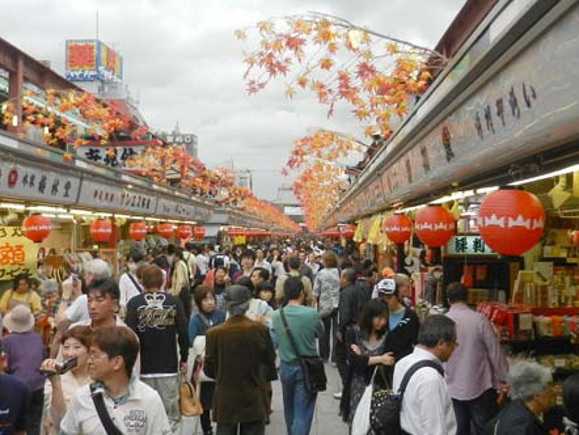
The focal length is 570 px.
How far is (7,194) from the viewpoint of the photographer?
10148mm

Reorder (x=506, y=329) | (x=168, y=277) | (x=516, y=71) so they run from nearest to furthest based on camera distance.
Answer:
(x=516, y=71)
(x=506, y=329)
(x=168, y=277)

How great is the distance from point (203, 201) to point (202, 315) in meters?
21.9

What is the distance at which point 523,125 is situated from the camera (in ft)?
13.2

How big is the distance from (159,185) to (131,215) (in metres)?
1.64

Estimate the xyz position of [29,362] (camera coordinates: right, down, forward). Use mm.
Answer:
(-2789, 1558, 6362)

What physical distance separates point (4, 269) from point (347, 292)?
9.05 meters

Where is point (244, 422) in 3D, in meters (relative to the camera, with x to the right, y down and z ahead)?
(-0.44, 2.02, 5.70)

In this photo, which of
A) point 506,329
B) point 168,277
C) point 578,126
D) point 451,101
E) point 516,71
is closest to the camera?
point 578,126

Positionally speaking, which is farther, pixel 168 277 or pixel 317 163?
pixel 317 163

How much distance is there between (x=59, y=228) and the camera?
729 inches

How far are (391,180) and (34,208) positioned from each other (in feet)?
28.1

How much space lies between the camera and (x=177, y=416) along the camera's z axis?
6950 mm

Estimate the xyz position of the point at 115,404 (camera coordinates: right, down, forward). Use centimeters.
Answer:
(-109, 118, 369)

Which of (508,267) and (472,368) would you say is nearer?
(472,368)

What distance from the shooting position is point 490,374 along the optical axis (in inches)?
242

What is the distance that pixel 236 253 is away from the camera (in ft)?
93.1

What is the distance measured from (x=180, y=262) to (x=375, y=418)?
9.58 metres

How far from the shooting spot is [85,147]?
23143 millimetres

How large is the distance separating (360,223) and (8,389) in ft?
59.1

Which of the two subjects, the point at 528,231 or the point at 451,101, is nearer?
the point at 528,231

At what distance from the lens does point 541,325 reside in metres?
7.83

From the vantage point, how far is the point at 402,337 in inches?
245
